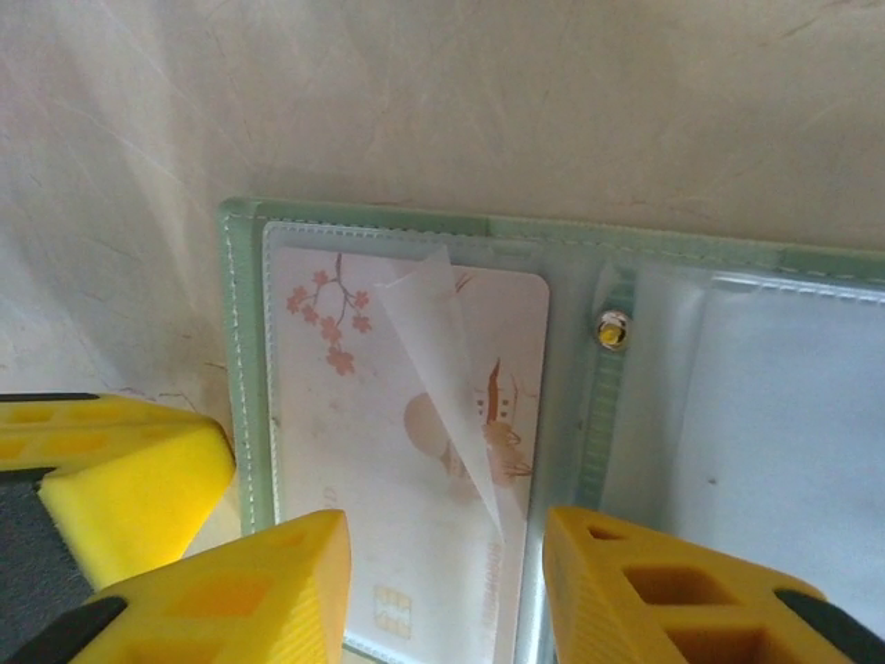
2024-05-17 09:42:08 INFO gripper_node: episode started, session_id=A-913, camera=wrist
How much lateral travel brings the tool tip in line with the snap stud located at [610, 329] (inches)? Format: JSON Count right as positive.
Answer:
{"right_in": 1.0}
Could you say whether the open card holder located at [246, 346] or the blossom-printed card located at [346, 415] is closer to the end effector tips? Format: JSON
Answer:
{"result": "blossom-printed card"}
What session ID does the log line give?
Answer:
The session ID in the log line is A-913.
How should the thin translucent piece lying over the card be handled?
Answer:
Gently, so it doesn't tear or crease.
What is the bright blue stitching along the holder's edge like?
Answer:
The stitching is whitish, not bright blue.
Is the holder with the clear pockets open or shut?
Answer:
It is lying open, with its clear pockets facing up.
